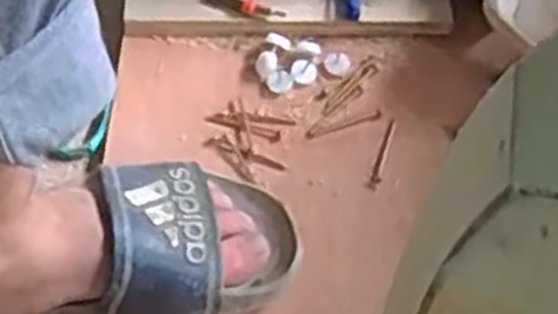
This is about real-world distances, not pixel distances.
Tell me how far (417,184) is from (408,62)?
0.122 meters

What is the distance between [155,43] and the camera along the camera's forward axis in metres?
0.739

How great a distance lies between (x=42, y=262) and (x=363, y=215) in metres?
0.231

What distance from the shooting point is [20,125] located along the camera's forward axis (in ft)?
1.265

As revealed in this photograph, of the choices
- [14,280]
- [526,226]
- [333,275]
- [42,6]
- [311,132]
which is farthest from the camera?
[311,132]

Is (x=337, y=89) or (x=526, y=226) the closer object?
(x=526, y=226)

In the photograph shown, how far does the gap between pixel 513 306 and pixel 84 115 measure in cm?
22.8

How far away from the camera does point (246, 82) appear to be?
72.2 centimetres

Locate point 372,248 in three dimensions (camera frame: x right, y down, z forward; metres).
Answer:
(0.064, 0.062, 0.637)

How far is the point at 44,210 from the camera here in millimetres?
535

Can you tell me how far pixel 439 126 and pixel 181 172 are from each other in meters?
0.204

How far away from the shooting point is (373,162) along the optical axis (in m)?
0.676

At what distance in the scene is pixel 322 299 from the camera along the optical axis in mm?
616

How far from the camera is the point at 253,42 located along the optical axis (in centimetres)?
73.7

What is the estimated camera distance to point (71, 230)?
1.813 feet

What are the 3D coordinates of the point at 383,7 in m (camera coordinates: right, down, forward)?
(0.084, -0.121, 0.748)

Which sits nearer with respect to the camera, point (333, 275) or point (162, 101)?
point (333, 275)

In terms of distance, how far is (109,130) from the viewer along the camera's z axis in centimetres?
68.2

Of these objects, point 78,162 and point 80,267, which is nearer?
point 80,267

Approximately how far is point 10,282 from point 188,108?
218 millimetres

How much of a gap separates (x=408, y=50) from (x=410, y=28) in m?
0.019

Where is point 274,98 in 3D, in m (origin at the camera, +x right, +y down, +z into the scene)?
(-0.004, -0.045, 0.714)

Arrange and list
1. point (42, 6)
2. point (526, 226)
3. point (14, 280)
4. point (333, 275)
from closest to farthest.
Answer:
point (526, 226), point (42, 6), point (14, 280), point (333, 275)
